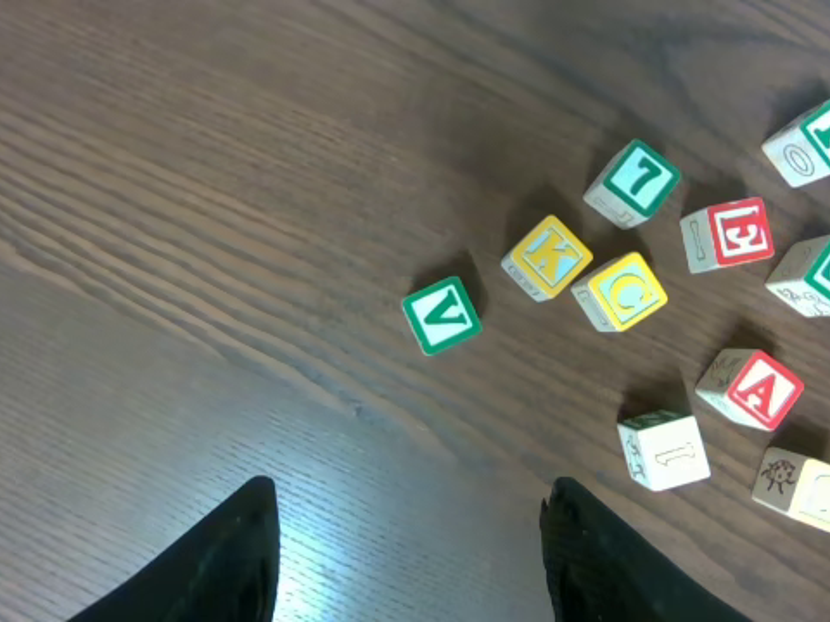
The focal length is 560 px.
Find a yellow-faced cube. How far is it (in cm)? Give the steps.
Pixel: (547, 260)
Edge pixels: (521, 285), (571, 235)
Size in pixels = √((571 - 521)² + (285 - 235)²) = 71 px
True size ≈ 3.4 cm
Depth = focal length × true size / size in pixels = 560 × 3.4 / 71 = 26.8 cm
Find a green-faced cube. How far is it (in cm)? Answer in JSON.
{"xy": [823, 277], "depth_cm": 27.1}
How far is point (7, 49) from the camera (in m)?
0.307
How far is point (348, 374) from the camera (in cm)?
29.8
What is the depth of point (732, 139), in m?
0.306
